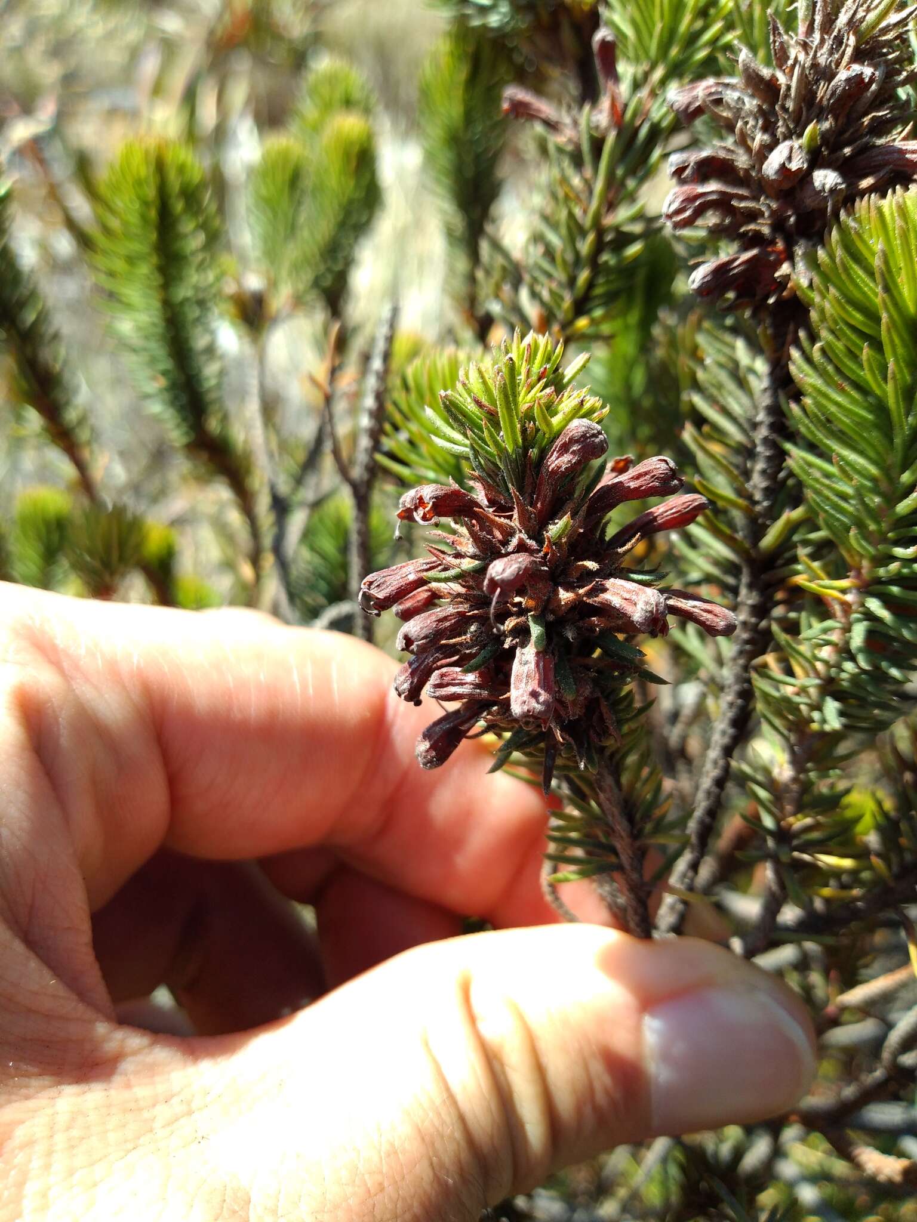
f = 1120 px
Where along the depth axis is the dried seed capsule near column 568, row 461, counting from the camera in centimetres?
10.9 centimetres

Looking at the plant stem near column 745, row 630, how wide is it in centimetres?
0.4 centimetres

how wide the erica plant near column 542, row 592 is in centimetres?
3.7 centimetres

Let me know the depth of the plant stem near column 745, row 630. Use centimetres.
14.3 centimetres

